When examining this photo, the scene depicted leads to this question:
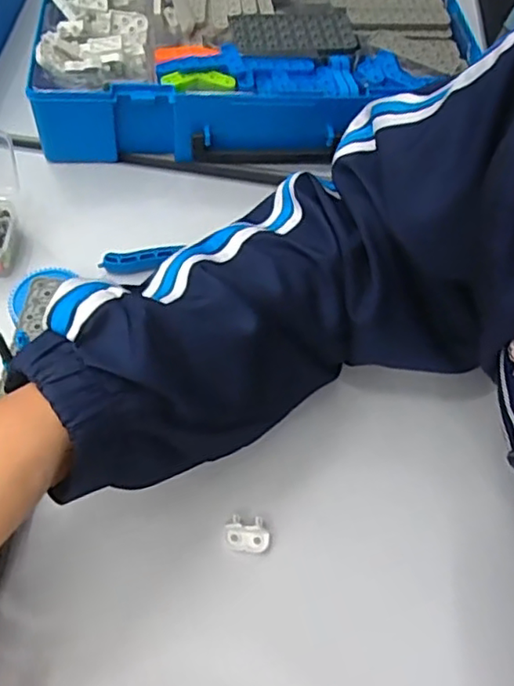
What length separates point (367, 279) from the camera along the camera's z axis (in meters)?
0.350

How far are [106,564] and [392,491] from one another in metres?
0.165

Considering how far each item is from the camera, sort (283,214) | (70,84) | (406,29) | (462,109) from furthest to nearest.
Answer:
(406,29) → (70,84) → (283,214) → (462,109)

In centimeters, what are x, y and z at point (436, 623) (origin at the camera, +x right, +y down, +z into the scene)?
(9.4, 14.6, 34.4)

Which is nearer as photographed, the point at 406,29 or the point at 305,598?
the point at 305,598

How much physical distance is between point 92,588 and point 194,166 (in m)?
0.316

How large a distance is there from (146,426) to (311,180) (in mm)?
182

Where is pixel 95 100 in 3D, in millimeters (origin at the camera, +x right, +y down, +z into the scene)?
(-117, -176, 437)

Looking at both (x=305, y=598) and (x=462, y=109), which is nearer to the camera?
(x=462, y=109)

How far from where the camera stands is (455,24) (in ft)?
1.722

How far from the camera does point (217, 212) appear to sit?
19.02 inches

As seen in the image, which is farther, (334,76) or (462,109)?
(334,76)

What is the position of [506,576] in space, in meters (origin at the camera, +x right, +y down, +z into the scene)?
(0.135, 0.126, 0.355)

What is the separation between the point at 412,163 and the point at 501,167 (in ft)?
0.254

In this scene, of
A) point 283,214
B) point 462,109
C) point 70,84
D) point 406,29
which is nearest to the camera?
point 462,109

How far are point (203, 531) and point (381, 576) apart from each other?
100 mm

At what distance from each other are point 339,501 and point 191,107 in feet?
0.967

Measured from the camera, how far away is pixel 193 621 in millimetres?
333

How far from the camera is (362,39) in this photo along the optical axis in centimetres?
50.1

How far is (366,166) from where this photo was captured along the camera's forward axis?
1.209 ft

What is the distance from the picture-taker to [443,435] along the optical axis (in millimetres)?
393

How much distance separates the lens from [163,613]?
1.090 feet

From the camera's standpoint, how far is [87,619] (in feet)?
1.071
